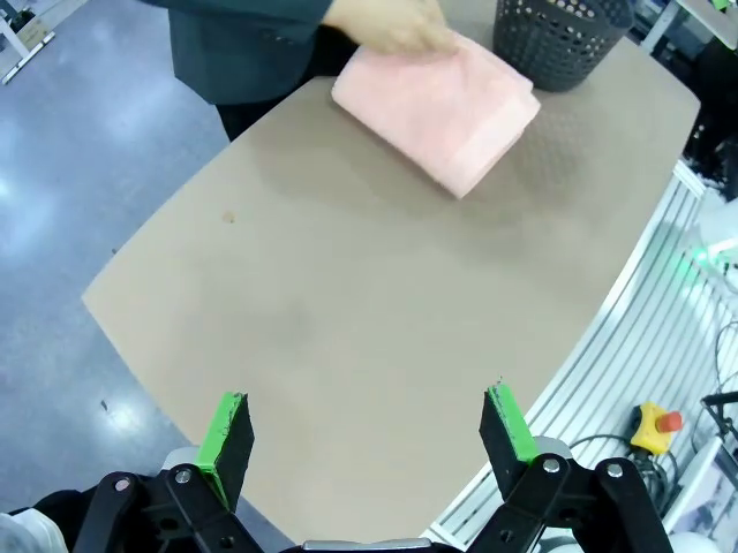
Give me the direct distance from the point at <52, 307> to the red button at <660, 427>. roughly 206.4cm
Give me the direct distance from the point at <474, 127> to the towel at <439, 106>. roughly 5.6cm
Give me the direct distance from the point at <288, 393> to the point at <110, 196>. roughly 156.9cm
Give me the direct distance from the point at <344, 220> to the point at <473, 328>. roughly 23.5cm
